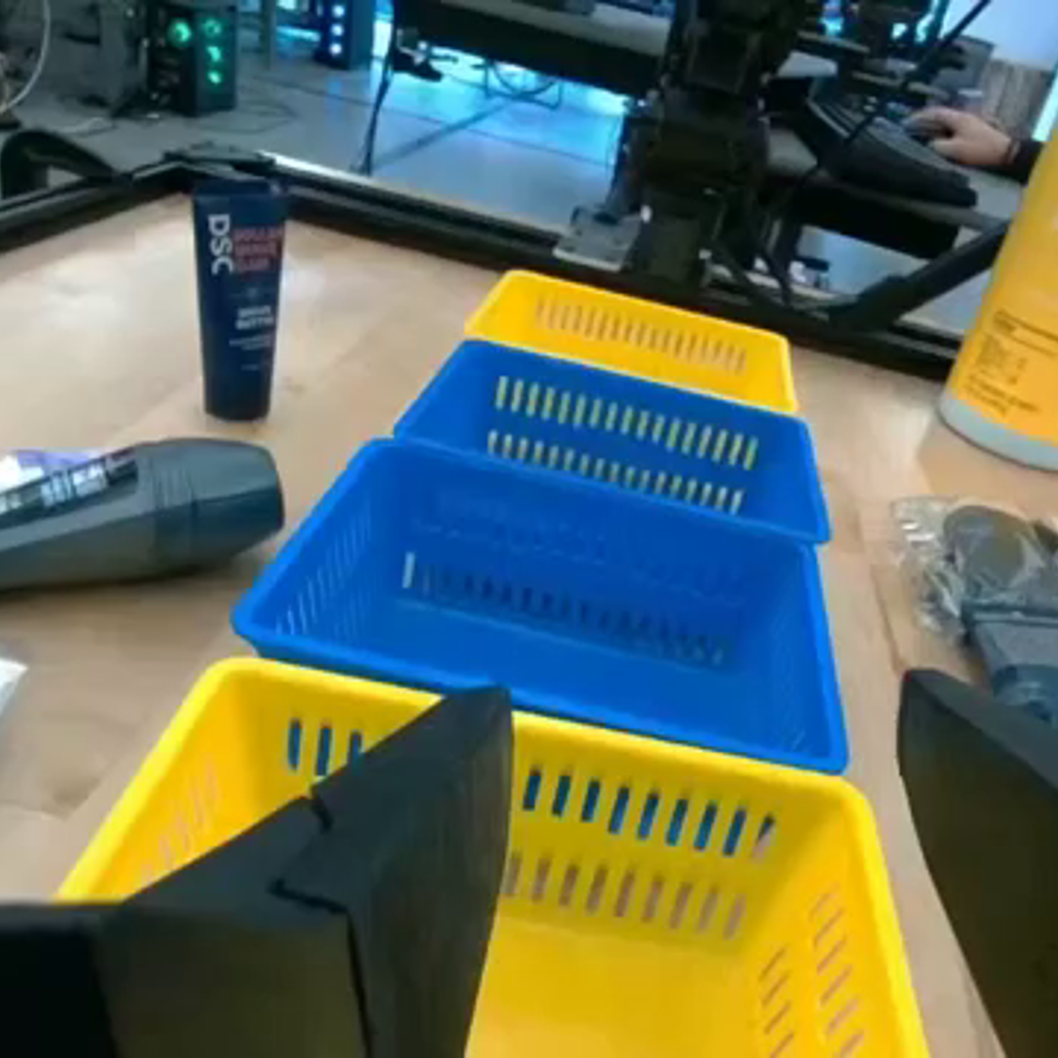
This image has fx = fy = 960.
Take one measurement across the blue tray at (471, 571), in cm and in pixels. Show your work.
True span ≈ 14.8 cm
Opposite edges: (293, 539), (829, 650)
Apparent span = √((829 − 293)² + (650 − 539)²) = 547 px
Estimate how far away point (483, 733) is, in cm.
9.0
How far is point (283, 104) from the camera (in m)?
4.584
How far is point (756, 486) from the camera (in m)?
0.418
